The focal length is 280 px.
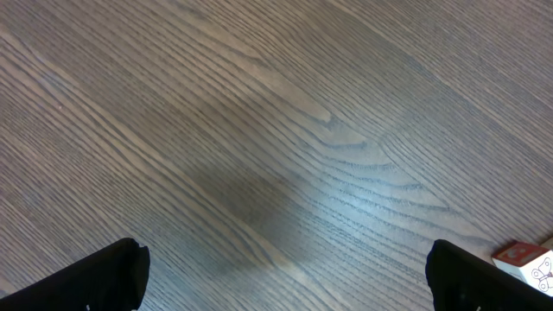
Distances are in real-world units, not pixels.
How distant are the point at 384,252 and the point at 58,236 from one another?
0.927 ft

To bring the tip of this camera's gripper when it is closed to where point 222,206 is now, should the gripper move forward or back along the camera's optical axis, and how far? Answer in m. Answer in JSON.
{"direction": "forward", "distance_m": 0.149}

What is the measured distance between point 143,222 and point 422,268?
247 mm

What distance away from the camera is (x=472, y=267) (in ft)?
0.238

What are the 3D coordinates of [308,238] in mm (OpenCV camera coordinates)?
(27, 72, 244)

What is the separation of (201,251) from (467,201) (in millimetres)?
239

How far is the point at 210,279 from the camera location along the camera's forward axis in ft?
0.785

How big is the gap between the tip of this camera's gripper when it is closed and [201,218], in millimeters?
162

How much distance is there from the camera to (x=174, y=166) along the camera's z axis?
0.807 feet

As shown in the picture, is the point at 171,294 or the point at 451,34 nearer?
the point at 171,294

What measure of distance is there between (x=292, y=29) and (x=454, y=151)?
0.608 ft

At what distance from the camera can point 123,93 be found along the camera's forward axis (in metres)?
0.250

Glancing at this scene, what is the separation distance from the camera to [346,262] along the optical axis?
0.244m

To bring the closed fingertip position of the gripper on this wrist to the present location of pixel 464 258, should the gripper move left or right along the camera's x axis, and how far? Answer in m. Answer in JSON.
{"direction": "right", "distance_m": 0.052}

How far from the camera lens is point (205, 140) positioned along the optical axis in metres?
0.249

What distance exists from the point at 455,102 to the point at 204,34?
0.788 feet

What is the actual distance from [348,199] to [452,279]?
0.172 m

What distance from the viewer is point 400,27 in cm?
26.2

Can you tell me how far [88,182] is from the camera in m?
0.243

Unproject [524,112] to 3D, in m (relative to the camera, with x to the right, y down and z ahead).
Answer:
(0.229, -0.040, 0.258)

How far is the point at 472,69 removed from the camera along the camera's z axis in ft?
0.854

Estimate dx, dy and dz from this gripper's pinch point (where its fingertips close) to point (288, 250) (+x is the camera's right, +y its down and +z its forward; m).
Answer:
(0.010, 0.048, 0.148)

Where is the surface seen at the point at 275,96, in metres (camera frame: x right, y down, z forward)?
(-0.002, -0.054, 0.254)
